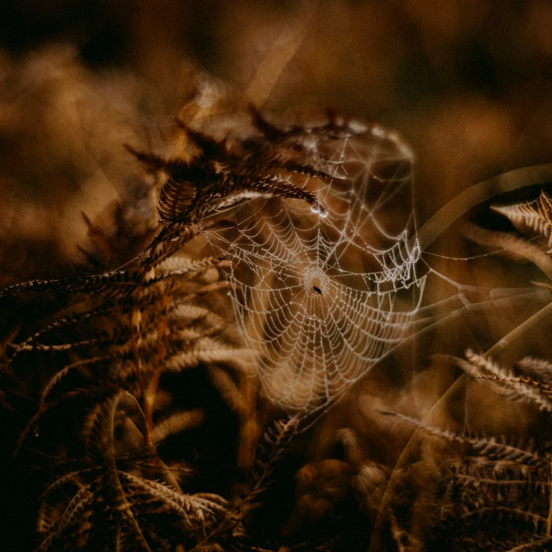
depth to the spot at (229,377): 49.4 centimeters
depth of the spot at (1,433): 40.0 centimeters
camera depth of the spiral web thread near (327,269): 54.8 centimeters
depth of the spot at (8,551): 36.4 centimeters
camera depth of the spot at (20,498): 37.0 centimeters
